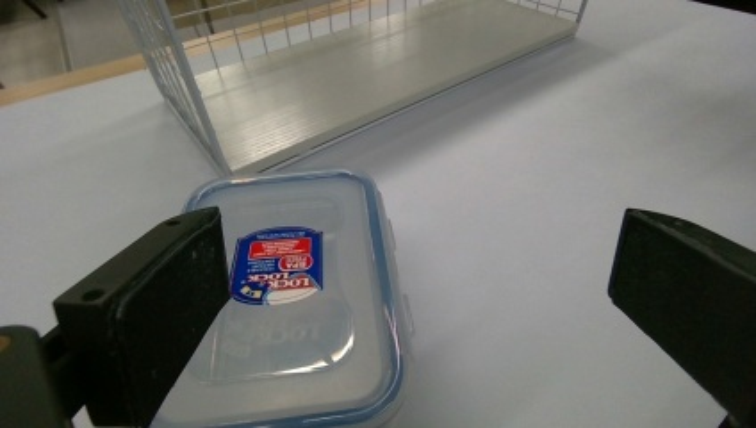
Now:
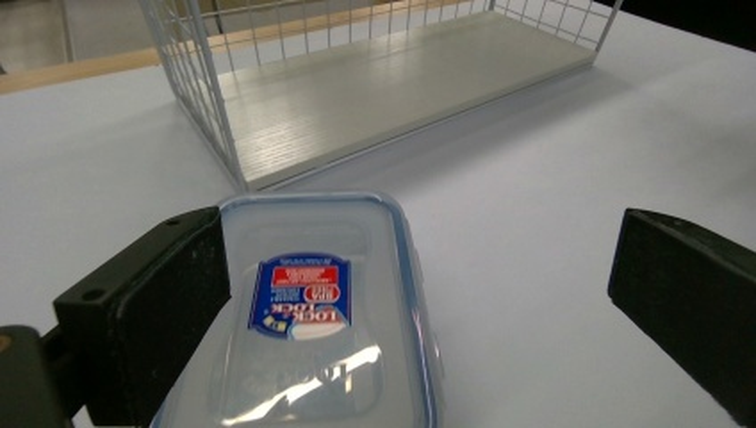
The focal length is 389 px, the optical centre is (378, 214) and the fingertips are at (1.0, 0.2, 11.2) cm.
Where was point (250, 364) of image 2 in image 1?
[228, 329]
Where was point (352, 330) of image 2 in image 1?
[323, 294]
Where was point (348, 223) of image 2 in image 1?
[322, 198]
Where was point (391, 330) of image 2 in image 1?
[361, 293]
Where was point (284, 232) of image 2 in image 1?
[261, 210]
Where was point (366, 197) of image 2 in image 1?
[339, 173]
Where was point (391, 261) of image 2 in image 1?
[363, 231]
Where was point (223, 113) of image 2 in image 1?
[204, 109]
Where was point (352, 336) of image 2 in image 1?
[323, 298]
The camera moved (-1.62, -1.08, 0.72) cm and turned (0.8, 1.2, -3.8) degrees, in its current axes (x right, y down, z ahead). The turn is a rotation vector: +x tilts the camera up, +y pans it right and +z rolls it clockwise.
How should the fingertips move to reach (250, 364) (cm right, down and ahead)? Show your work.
Same point in image 1: (228, 329)
Lens distortion: small
With the camera's turn undone = (228, 329) rotated by (-0.8, -1.2, 3.8) degrees = (210, 325)
Disparity in x = 210 - 250 = -40 px
Pixels from centre = 210 - 378 = -168 px
Depth = (focal length · move right - pixels from centre · move ahead) / disparity = (389 · (-1.62) - (-168) · 0.72) / (-40) = (-630.18 - (-120.96)) / (-40) = -509.22 / (-40) = 12.7 cm
Right of the camera = (x - centre x) · depth / focal length = (250 - 378) · 12.7 / 389 = -4.2 cm
Down from the camera = (y - centre y) · depth / focal length = (364 - 214) · 12.7 / 389 = 4.9 cm
From the fingertips = (right, down, depth) - fingertips = (-4.2, 4.9, 12.7) - (1.0, 0.2, 11.2) = (-5.2, 4.7, 1.5) cm
Between the fingers? no
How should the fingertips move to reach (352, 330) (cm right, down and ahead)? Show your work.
Same point in image 1: (323, 294)
Lens distortion: small
With the camera's turn undone = (323, 294) rotated by (-0.8, -1.2, 3.8) degrees = (309, 296)
Disparity in x = 309 - 352 = -43 px
Pixels from centre = 309 - 378 = -69 px
Depth = (focal length · move right - pixels from centre · move ahead) / disparity = (389 · (-1.62) - (-69) · 0.72) / (-43) = (-630.18 - (-49.68)) / (-43) = -580.5 / (-43) = 13.5 cm
Right of the camera = (x - centre x) · depth / focal length = (352 - 378) · 13.5 / 389 = -0.9 cm
Down from the camera = (y - centre y) · depth / focal length = (330 - 214) · 13.5 / 389 = 4.0 cm
From the fingertips = (right, down, depth) - fingertips = (-0.9, 4.0, 13.5) - (1.0, 0.2, 11.2) = (-1.9, 3.8, 2.3) cm
Between the fingers? no
